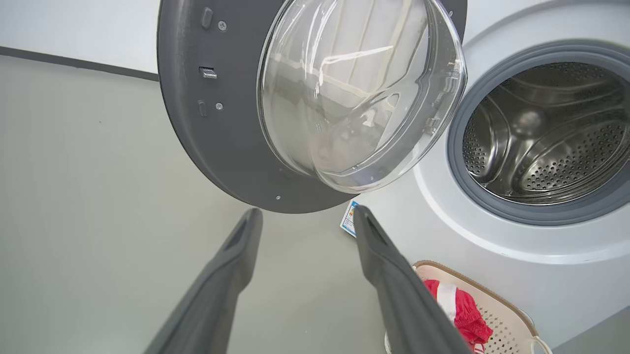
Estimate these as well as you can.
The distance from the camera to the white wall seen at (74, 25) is 1044 millimeters.
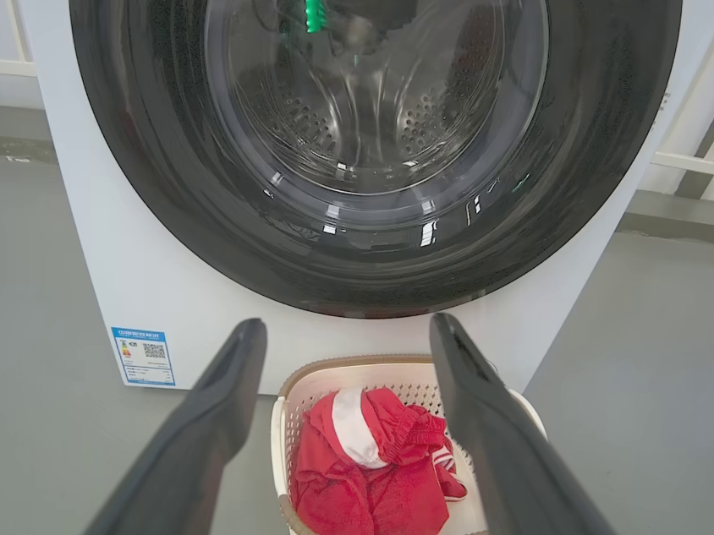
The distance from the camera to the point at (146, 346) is 516 millimeters.
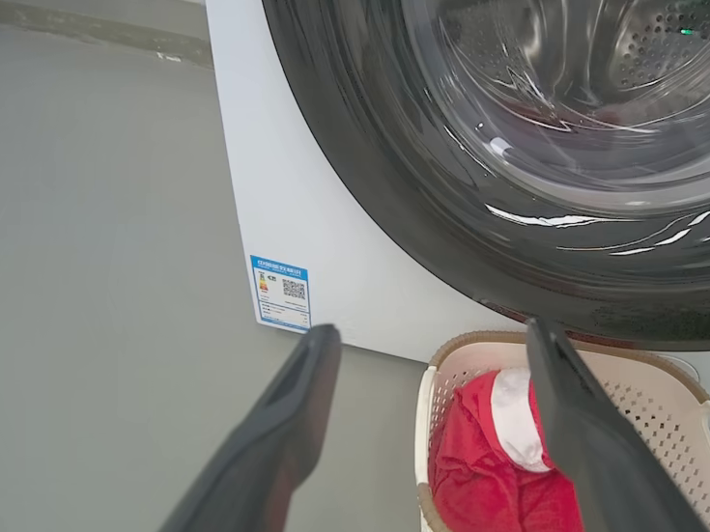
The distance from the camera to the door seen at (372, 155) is 355 millimeters.
